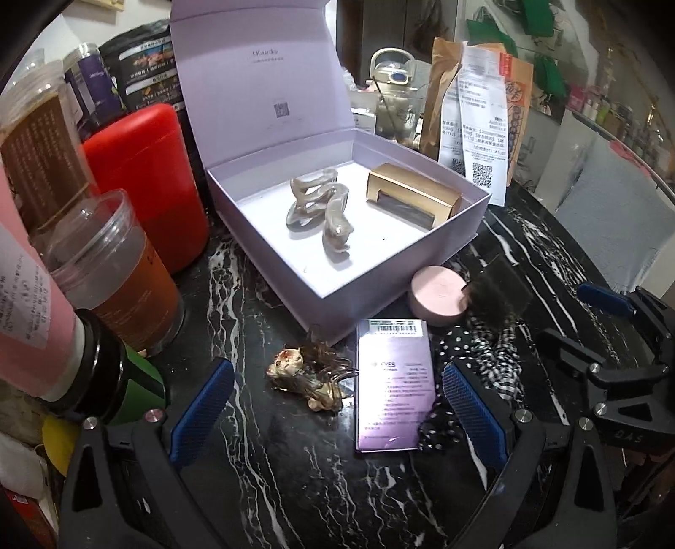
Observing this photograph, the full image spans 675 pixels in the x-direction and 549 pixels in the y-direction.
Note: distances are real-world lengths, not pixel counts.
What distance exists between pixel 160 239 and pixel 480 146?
0.40m

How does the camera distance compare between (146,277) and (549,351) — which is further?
(146,277)

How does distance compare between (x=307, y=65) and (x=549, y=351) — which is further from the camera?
(x=307, y=65)

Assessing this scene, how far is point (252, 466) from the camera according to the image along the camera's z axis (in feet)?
0.41

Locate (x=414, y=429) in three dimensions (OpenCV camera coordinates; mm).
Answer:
(46, 83, 129)

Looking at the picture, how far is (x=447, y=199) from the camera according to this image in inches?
9.27

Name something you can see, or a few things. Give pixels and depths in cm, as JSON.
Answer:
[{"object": "gold case", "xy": [416, 197], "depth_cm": 24.6}, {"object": "purple carton", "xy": [395, 384], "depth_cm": 14.8}, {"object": "black marble table", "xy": [295, 486], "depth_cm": 11.9}, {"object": "open lilac box", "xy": [338, 292], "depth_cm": 14.2}, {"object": "brown ornate hair clip", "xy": [310, 380], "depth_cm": 14.3}, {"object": "pink round tin", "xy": [437, 294], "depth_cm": 18.6}]

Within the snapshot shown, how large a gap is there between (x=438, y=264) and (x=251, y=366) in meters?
0.18

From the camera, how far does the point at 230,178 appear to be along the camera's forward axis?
264 millimetres

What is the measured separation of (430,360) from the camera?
0.518ft

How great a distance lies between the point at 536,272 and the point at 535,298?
0.152 ft

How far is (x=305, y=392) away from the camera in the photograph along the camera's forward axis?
0.487ft

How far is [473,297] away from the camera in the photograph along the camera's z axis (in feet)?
0.54

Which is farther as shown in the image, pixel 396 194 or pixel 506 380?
pixel 396 194

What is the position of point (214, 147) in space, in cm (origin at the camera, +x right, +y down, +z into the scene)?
(-13.5, -15.3, 23.5)

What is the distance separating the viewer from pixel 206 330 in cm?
18.5

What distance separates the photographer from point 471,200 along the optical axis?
0.810 ft

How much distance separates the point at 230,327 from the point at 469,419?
0.17 metres
